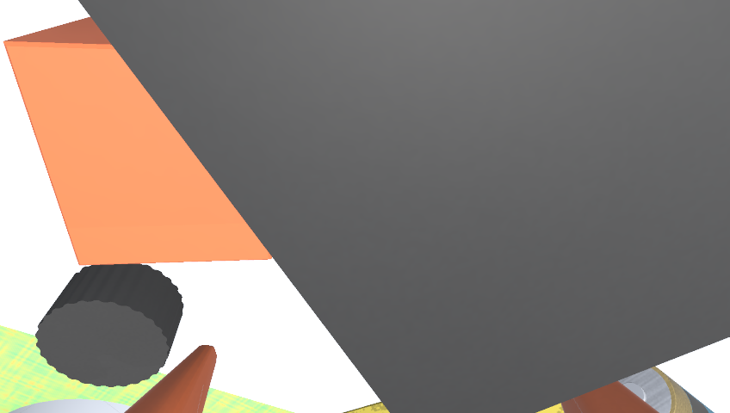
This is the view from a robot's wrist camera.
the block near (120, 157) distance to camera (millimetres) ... 69
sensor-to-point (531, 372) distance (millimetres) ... 38
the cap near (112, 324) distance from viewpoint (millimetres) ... 103
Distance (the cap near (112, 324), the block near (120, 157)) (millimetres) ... 54
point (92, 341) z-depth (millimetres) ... 105
